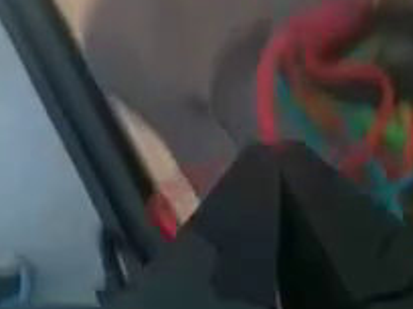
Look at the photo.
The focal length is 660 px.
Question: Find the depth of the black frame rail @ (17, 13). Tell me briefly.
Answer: Somewhere near 288 millimetres.

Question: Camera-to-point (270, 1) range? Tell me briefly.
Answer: Maybe 234 millimetres.

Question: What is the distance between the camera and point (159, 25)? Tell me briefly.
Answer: Depth: 208 millimetres.

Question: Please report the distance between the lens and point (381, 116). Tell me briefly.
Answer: Close to 218 millimetres.

